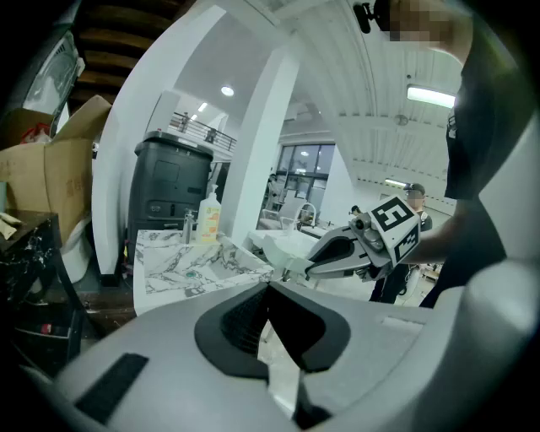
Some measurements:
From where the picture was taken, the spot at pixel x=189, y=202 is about 845 millimeters away.
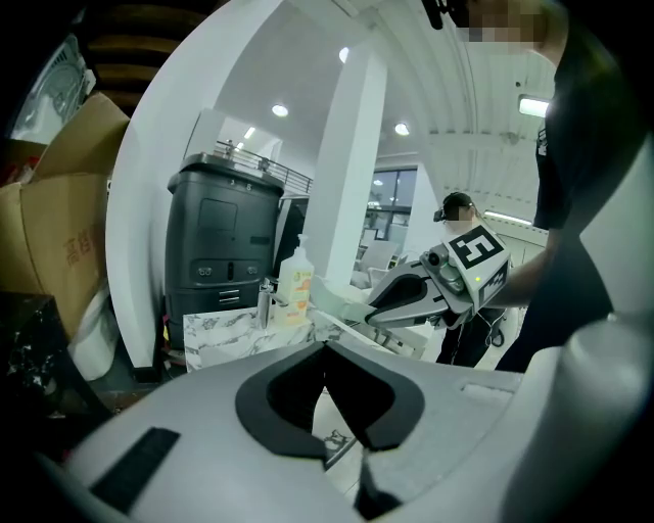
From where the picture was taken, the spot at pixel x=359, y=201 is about 735 millimeters away.
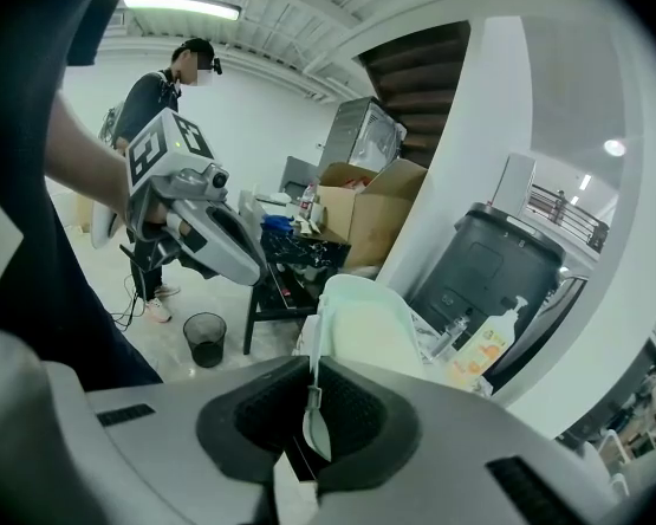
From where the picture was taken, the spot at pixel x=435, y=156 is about 804 millimeters away.
